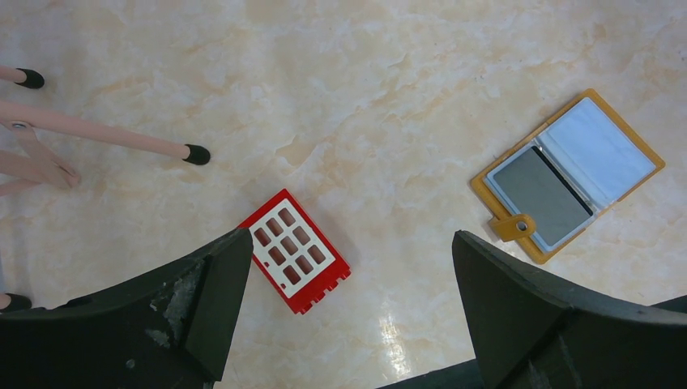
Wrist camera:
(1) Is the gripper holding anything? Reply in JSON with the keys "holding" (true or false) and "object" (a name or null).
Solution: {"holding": false, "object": null}
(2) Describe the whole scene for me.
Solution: The camera looks down at a pale, marble-patterned surface with two dark gripper fingers at the bottom of the view. A red-edged item with a light grid of openings lies near the left finger, and a flat wooden-framed item with a dark grey panel and a pale panel lies on the right. At the left edge are some pink legs with black tips.
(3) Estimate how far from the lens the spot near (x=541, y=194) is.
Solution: The spot near (x=541, y=194) sits 33.5cm from the camera.
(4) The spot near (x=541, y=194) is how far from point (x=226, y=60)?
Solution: In the real scene, point (x=226, y=60) and the spot near (x=541, y=194) are separated by 35.7cm, point to point.
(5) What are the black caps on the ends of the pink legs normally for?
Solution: Preventing slipping and protecting the floor
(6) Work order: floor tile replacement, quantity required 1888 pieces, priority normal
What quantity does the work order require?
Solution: The work order requires 1888 pieces.
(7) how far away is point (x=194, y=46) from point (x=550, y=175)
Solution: The Euclidean distance from point (x=550, y=175) to point (x=194, y=46) measures 40.1cm.
